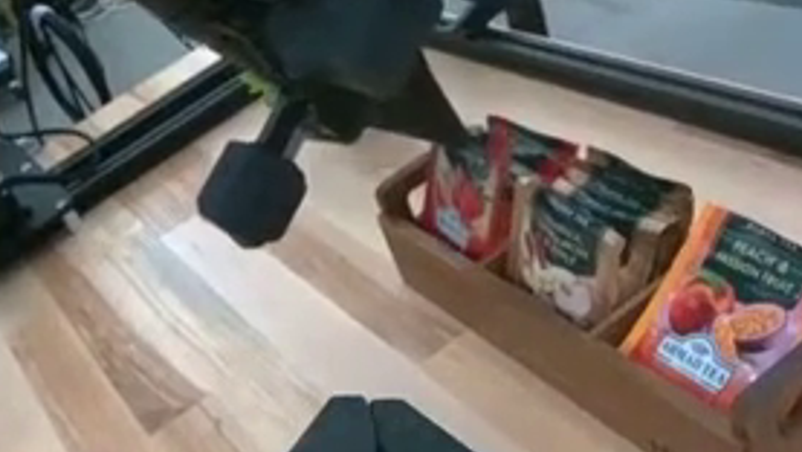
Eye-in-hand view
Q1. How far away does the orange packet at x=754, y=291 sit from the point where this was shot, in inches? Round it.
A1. 14

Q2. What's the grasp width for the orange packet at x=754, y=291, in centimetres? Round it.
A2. 6

